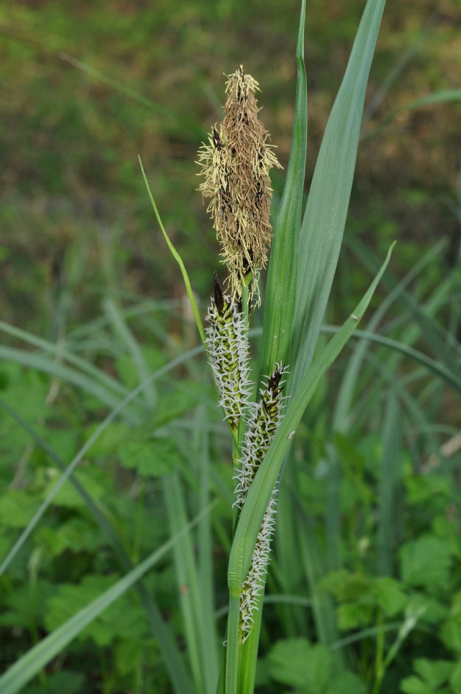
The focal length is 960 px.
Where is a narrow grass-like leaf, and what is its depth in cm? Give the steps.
Location: (274, 469)
Endpoints: (225, 684), (389, 250)
Size in pixels = √((389 − 225)² + (684 − 250)²) = 464 px
Real size ≈ 8.7 cm
Distance = focal length × real size / size in pixels = 960 × 8.7 / 464 = 18.0 cm
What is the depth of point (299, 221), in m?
0.191
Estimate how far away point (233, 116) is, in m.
0.183
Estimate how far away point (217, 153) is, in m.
0.183
